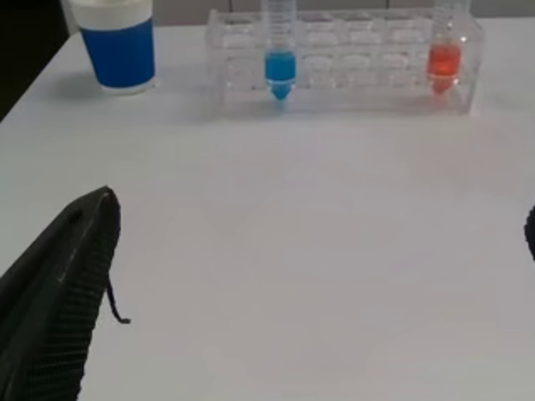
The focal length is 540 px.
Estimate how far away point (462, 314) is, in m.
0.318
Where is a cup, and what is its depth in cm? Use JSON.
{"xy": [111, 2], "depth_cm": 52.7}
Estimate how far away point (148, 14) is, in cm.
50.9
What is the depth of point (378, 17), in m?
0.510
